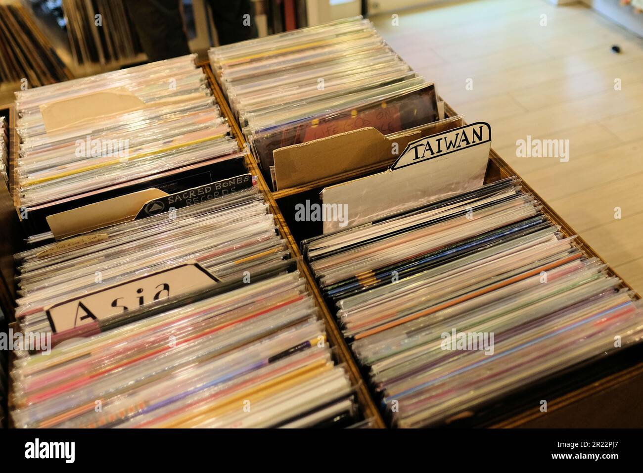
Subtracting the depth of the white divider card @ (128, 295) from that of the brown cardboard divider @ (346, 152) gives 17.6cm.
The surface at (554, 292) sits 97.9cm from the camera.
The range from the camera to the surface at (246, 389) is 90.5cm.
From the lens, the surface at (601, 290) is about 97.3cm away.
